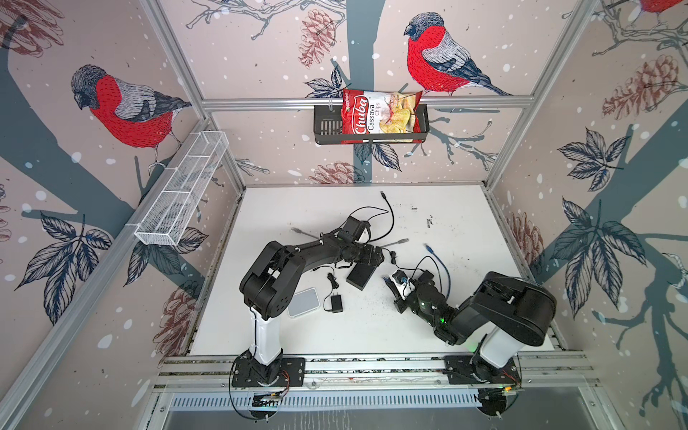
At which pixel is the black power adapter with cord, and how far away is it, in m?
(336, 301), 0.858 m
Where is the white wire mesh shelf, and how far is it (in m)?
(171, 208), 0.745 m
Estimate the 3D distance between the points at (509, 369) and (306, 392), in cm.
57.5
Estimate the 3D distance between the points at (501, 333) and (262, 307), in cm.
48.8
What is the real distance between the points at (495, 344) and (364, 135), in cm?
70.7
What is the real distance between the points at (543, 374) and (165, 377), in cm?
108.0
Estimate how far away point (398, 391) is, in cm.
71.7
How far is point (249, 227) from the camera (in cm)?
109.0
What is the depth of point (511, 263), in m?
0.983
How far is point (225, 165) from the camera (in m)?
1.167
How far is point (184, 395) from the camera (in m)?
0.708
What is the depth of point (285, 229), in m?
1.090
